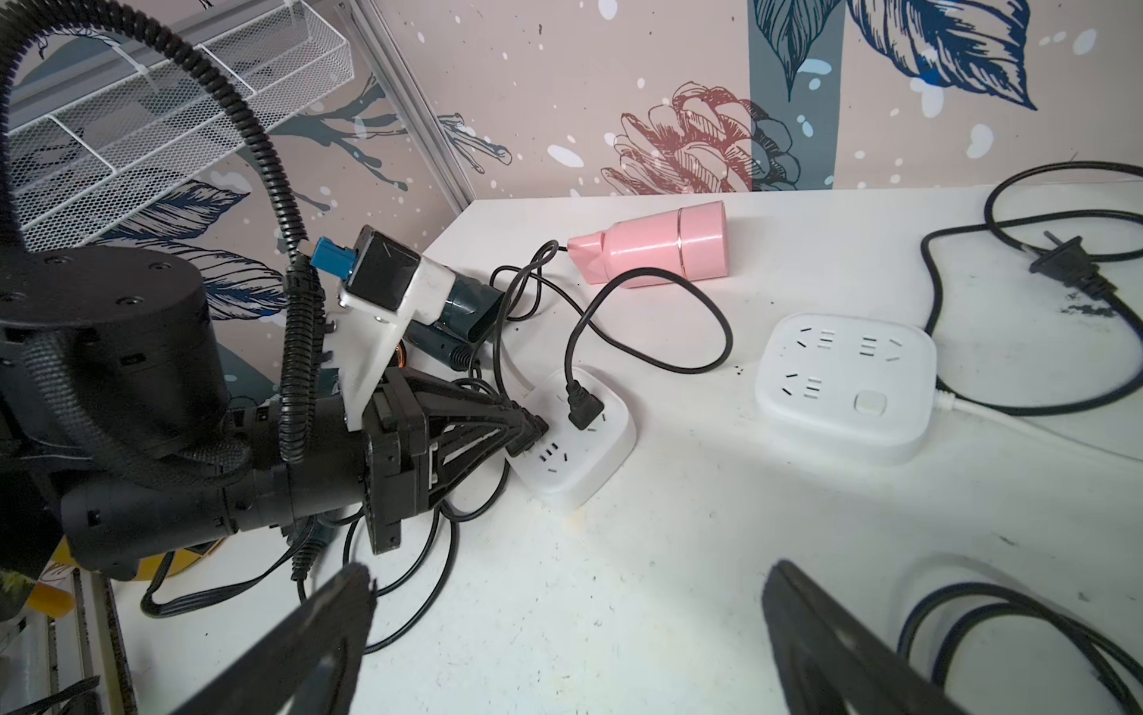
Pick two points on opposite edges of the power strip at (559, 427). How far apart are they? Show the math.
Real size ≈ 10.0 cm
Endpoints: (528, 395), (608, 478)
Apparent size = √((608 - 528)² + (478 - 395)²) = 115 px
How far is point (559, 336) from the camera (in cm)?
44.1
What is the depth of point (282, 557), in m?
0.376
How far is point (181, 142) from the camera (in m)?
0.431
